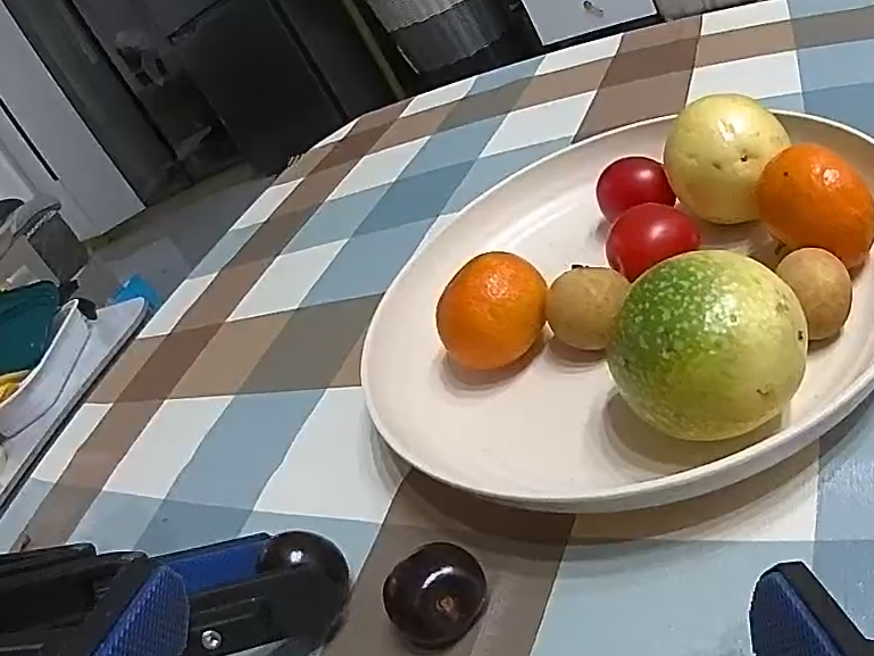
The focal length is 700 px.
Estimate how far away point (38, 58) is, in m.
2.387
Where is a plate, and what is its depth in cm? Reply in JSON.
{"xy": [547, 433], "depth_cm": 21.2}
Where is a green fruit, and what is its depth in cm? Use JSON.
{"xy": [710, 335], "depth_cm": 15.1}
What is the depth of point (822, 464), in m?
0.163
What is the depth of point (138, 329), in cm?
79.4
